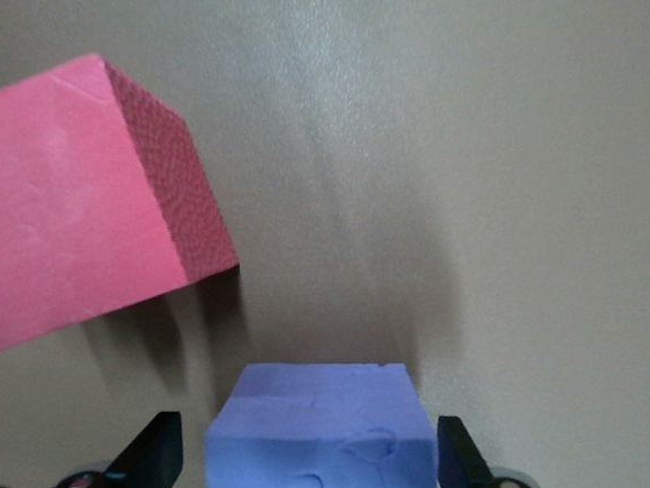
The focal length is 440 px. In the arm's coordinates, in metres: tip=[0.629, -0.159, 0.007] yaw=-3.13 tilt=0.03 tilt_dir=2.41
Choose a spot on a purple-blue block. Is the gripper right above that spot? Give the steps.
Purple-blue block: at (319, 451)
Going straight down, the gripper lands at: (310, 438)
Error right in the image ≈ 0.005 m
Error up in the image ≈ 0.020 m, after correcting for the viewing angle (in raw pixels, the point is below the landing spot)
Image right, in the arm's axes = (cos(yaw), sin(yaw)) = (cos(-3.13), sin(-3.13)) = (-1.000, -0.012)
Image up, in the arm's axes = (-sin(yaw), cos(yaw)) = (0.012, -1.000)
Move = error right · image right + error up · image up = 0.005 · (-1.000, -0.012) + 0.020 · (0.012, -1.000) = (-0.005, -0.020) m
Goal = tip + move = (0.629, -0.159) + (-0.005, -0.020) = (0.624, -0.179) m
Distance to move = √((-0.005)² + (-0.020)²) = 0.021 m
Lined up (within 0.02 m)? 0.021 ≥ 0.02, so no
